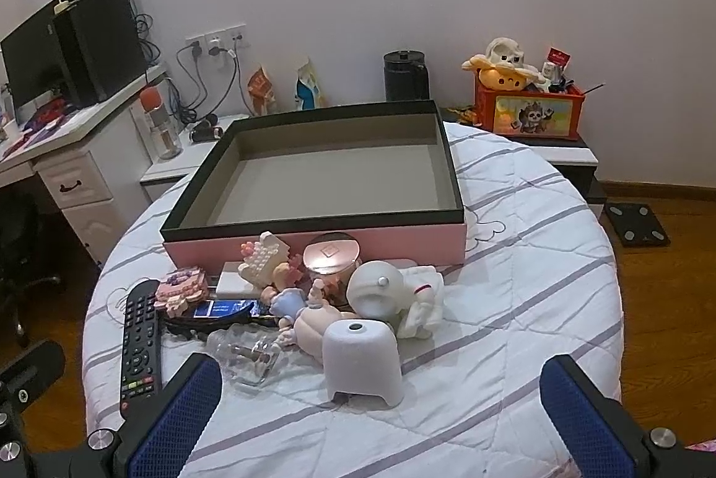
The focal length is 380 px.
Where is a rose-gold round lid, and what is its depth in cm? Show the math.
Location: (328, 257)
Edges: (304, 262), (359, 251)
Size in pixels = √((359 − 304)² + (262 − 251)²) = 56 px
True size ≈ 4.3 cm
Depth = focal length × true size / size in pixels = 380 × 4.3 / 56 = 29.2 cm
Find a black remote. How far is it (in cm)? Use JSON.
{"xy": [139, 358], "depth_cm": 27.2}
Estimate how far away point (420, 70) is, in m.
1.050
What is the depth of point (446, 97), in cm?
126.5
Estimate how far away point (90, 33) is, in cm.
79.4
